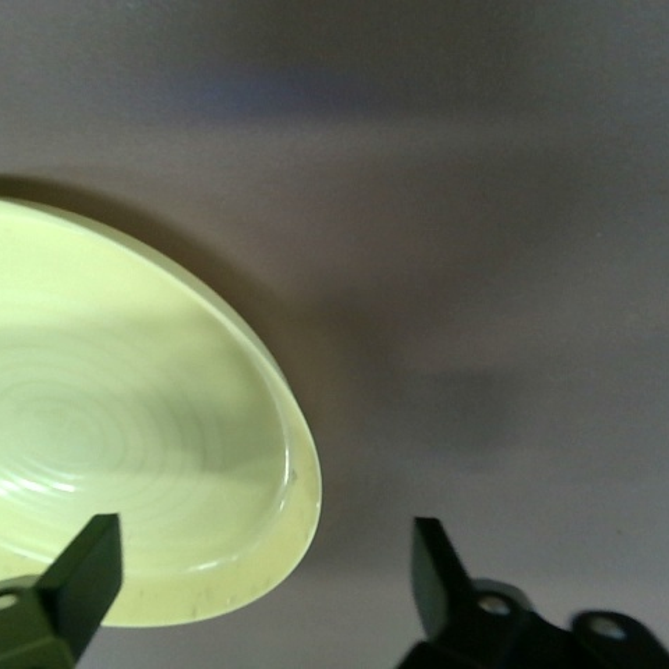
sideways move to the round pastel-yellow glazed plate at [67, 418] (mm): 71 left
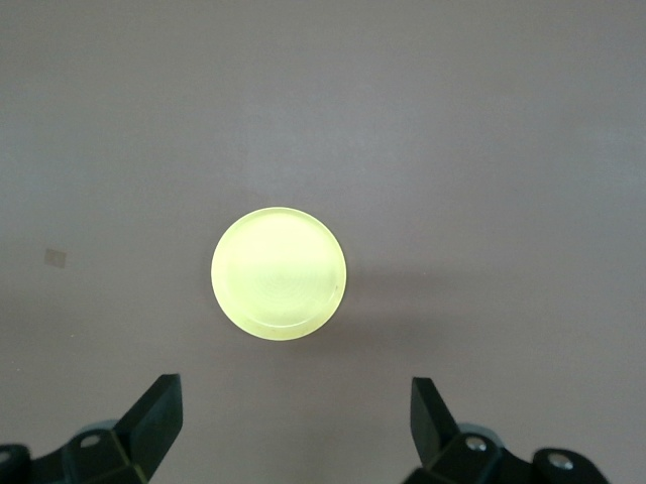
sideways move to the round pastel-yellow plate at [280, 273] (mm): 50 left
